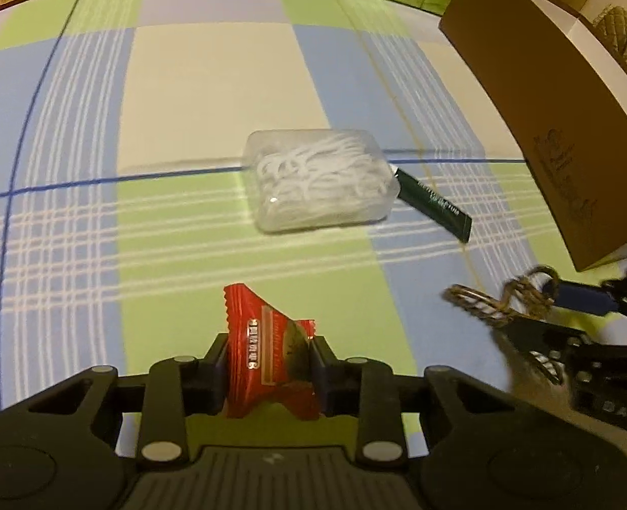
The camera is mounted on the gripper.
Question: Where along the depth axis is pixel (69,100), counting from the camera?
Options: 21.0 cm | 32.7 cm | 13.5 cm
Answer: 21.0 cm

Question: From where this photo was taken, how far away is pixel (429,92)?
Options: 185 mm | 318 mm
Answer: 318 mm

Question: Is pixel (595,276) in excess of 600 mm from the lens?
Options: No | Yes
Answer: No

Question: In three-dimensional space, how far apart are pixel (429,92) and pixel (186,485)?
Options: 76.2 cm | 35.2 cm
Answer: 35.2 cm

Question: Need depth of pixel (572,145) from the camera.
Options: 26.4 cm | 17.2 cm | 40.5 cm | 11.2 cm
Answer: 26.4 cm

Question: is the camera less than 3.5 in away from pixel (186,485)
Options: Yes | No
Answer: Yes

